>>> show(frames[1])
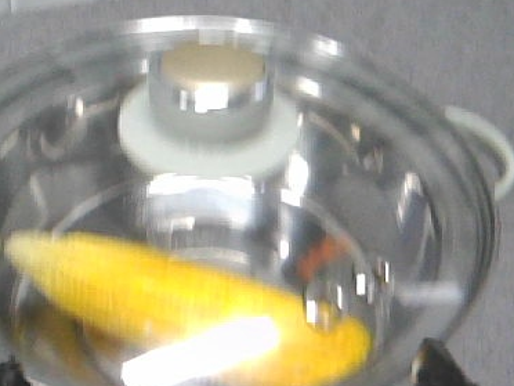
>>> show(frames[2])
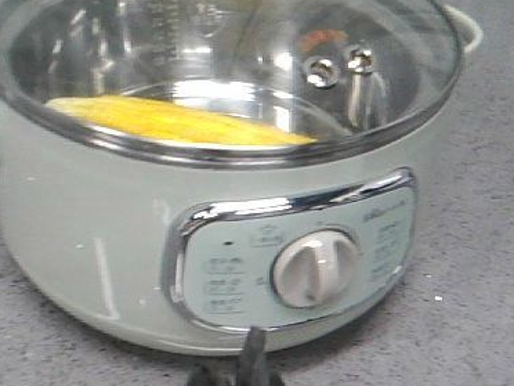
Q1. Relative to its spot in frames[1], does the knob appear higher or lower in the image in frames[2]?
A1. lower

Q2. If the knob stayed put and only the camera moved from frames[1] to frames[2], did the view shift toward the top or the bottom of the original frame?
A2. the top

